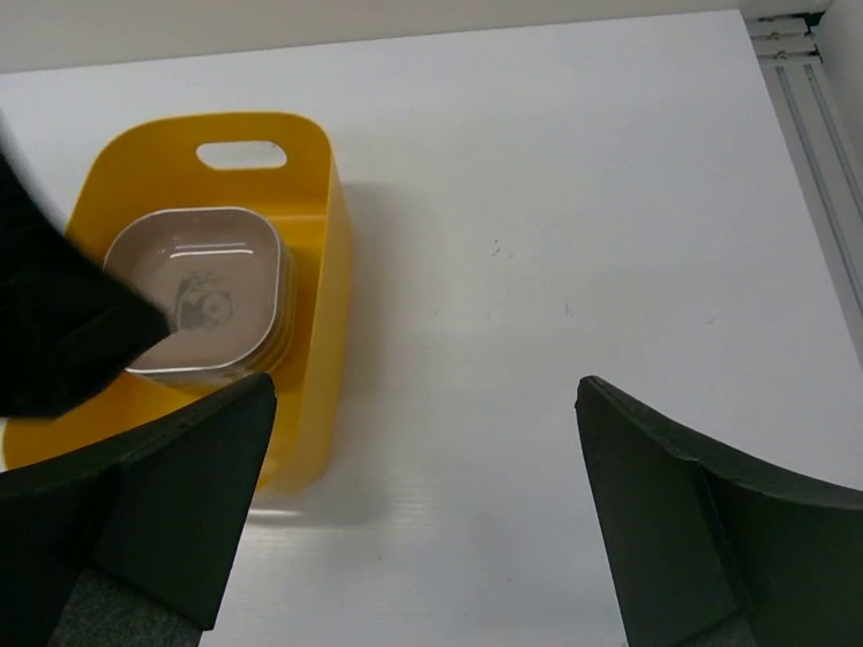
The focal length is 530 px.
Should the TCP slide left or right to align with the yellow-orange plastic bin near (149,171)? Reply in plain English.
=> To bring the tool in line with the yellow-orange plastic bin near (149,171), nudge it left.
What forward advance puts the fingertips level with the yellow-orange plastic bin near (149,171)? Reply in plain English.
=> The axial distance from the jaws to the yellow-orange plastic bin near (149,171) is 32.0 cm.
